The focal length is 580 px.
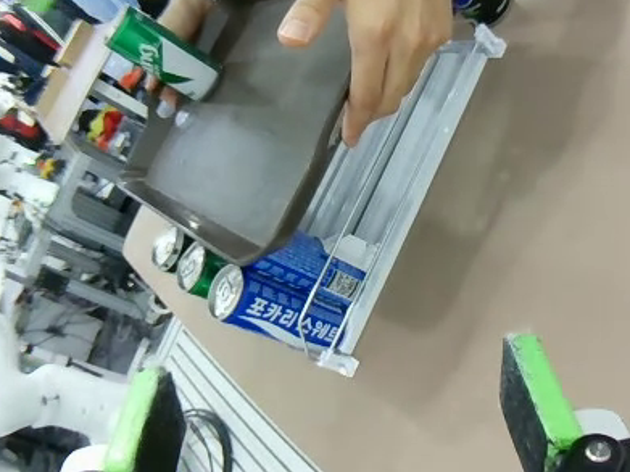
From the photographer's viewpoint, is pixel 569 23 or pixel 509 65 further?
pixel 509 65

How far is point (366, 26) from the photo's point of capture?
14.28 inches

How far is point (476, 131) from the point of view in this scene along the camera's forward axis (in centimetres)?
56.1

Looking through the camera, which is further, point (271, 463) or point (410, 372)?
point (271, 463)

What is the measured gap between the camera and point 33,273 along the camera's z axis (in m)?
2.531

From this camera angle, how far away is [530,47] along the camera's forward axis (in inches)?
21.45

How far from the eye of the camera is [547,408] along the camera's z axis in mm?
105

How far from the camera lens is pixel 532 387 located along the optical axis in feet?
0.366

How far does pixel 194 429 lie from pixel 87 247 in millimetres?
2137

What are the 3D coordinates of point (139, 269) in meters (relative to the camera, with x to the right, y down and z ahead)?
(-0.325, 0.064, 1.052)

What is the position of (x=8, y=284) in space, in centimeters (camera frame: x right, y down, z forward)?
(-181.7, 29.7, 314.8)

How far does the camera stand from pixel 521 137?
0.516m

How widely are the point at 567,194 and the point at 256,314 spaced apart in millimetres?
287

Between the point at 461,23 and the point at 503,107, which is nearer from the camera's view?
the point at 503,107

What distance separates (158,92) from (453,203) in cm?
37.1

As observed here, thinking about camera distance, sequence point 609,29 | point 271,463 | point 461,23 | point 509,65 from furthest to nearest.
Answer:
1. point 271,463
2. point 461,23
3. point 509,65
4. point 609,29

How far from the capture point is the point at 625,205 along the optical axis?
1.347 ft

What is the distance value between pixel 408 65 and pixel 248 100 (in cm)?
24.2

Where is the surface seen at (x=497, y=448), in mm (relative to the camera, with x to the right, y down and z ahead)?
(137, 166, 418)

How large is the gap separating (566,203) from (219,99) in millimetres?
382

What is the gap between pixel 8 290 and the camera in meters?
3.160

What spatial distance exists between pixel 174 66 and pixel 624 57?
0.460 metres

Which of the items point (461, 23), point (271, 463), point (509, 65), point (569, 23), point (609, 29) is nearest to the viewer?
point (609, 29)
